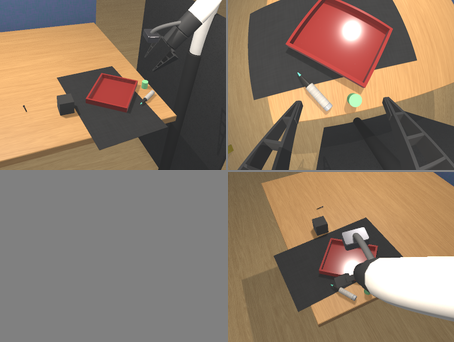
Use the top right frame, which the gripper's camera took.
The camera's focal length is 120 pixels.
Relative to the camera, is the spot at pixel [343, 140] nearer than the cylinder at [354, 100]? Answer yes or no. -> No.
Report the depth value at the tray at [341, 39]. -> About 24 cm.
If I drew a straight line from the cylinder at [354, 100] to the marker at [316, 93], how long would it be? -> Around 7 cm, point to point.
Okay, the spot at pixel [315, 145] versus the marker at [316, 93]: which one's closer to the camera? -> The marker at [316, 93] is closest.
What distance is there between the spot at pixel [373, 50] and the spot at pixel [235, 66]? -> Just about 171 cm.
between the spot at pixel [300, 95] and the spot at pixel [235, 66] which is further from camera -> The farther one is the spot at pixel [235, 66].
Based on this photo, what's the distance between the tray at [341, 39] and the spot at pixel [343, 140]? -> Straight line: 75 cm.
